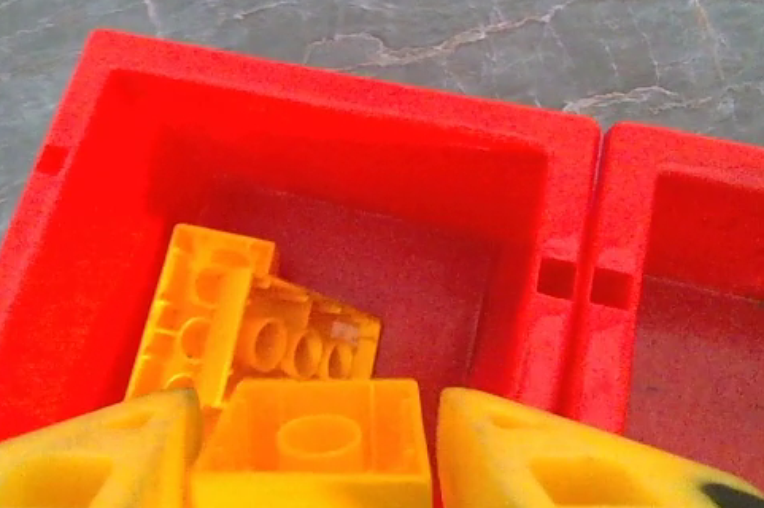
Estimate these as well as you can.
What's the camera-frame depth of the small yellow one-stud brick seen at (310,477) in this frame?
It's about 8.1 centimetres away.

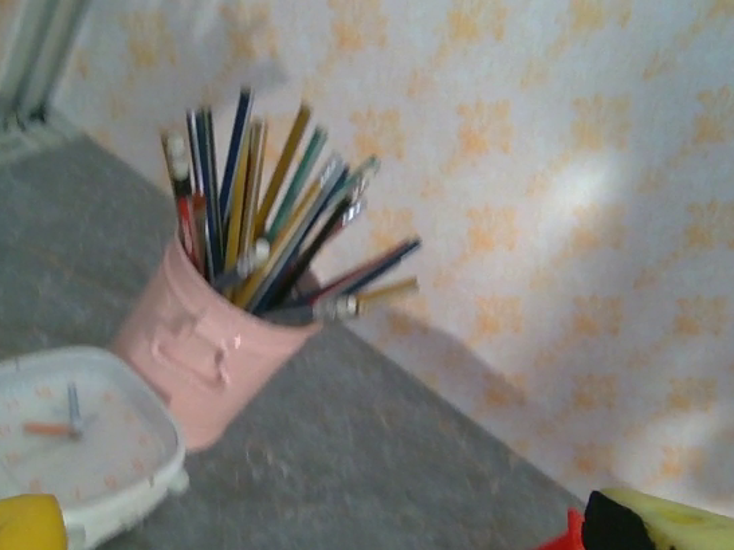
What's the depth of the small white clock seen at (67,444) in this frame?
It's about 24.1 centimetres away.

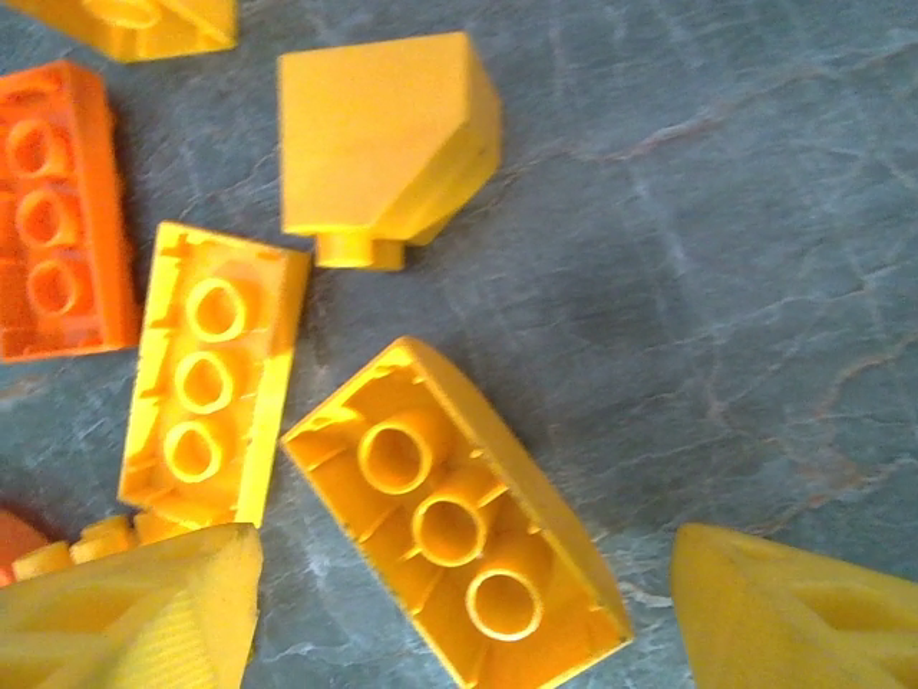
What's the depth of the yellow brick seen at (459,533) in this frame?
It's about 10.3 centimetres away.

